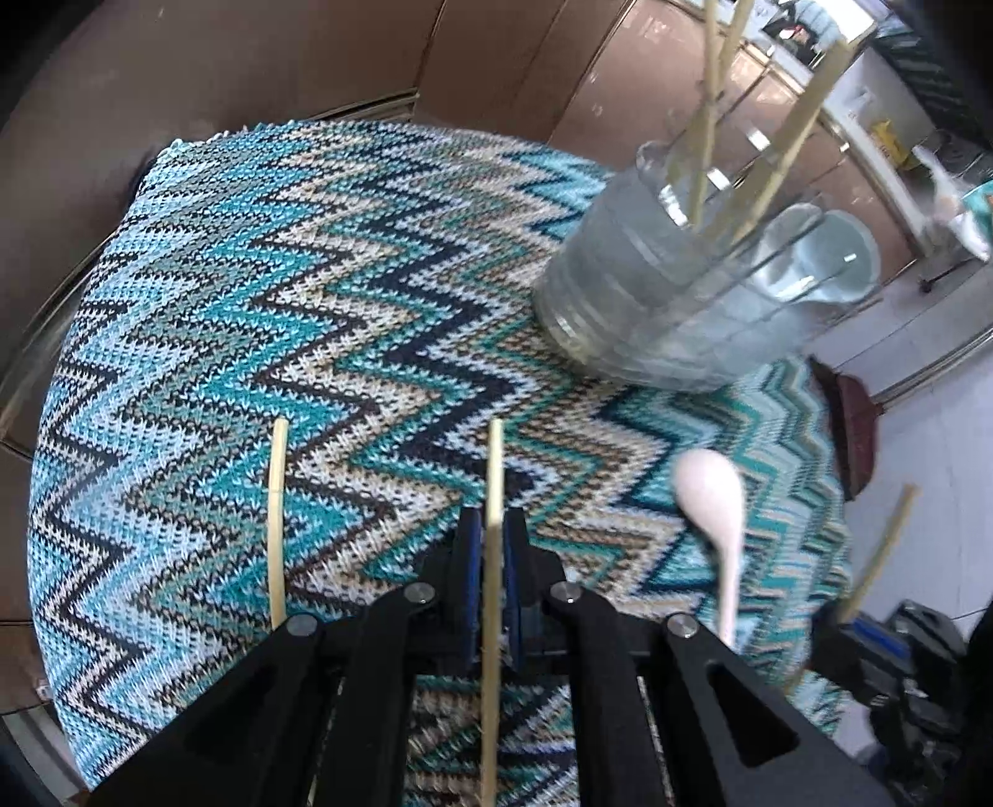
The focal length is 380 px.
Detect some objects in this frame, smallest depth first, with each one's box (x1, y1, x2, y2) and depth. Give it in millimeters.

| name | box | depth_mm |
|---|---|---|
| clear glass container | [533, 142, 879, 391] | 130 |
| white plastic spoon | [672, 449, 745, 649] | 171 |

